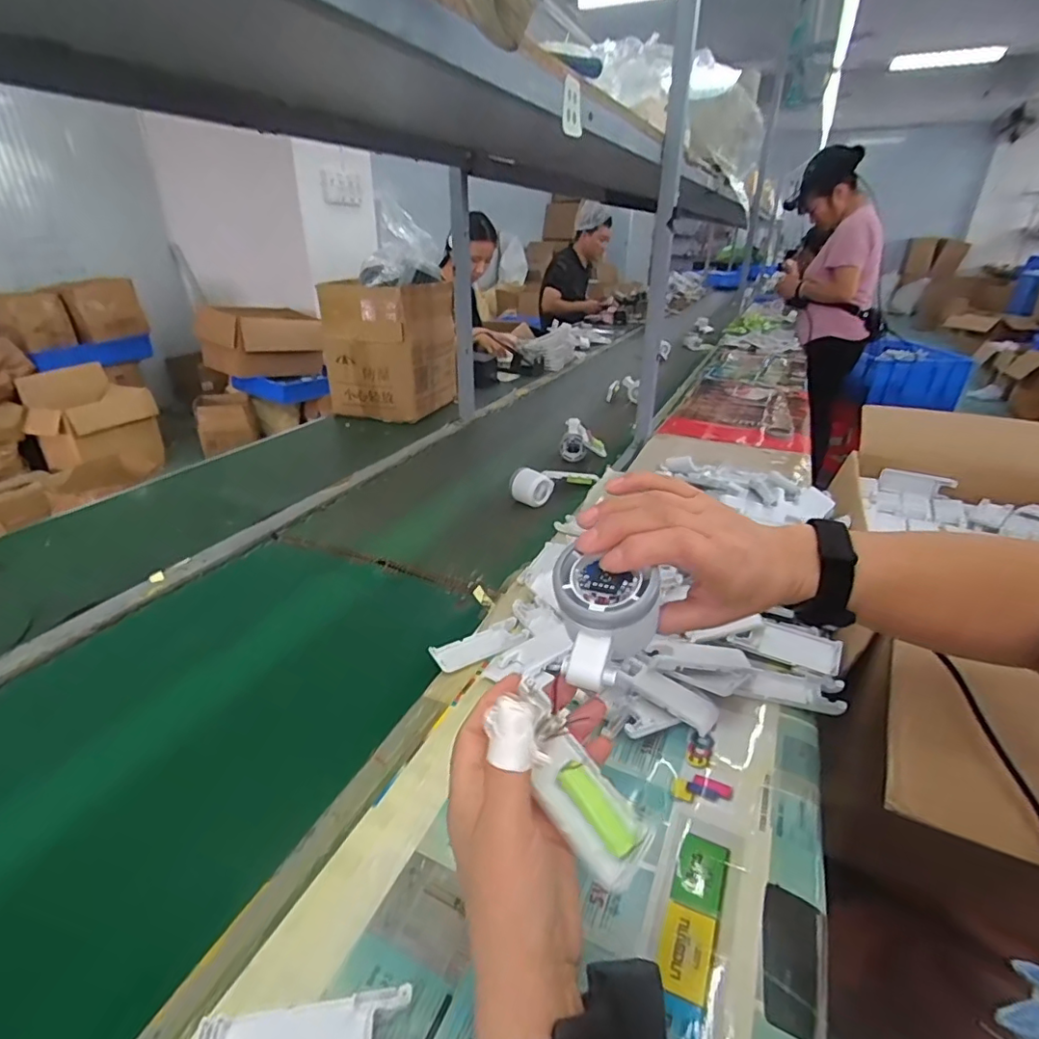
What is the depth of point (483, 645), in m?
0.602
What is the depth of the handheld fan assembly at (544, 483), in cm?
98.3
